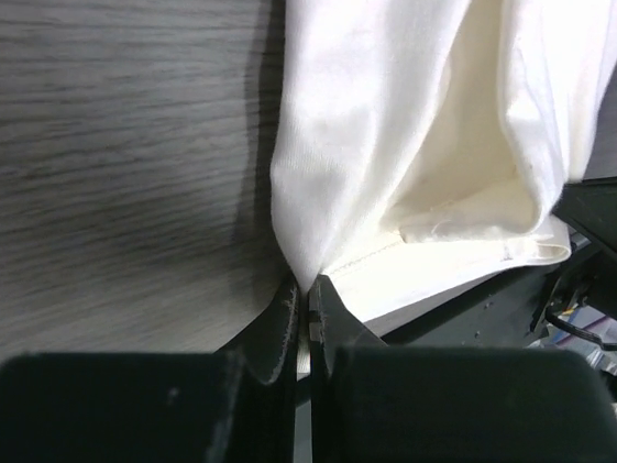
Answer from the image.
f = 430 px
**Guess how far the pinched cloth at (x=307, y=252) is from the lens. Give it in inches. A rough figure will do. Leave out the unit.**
5

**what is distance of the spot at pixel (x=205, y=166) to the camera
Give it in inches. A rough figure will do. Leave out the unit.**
5

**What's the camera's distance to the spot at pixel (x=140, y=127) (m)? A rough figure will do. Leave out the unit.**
0.10

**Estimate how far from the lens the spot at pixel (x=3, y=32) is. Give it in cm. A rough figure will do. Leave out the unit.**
8

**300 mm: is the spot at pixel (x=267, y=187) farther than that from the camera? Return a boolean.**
False

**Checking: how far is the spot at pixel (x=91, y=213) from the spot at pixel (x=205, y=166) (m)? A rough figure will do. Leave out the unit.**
0.03

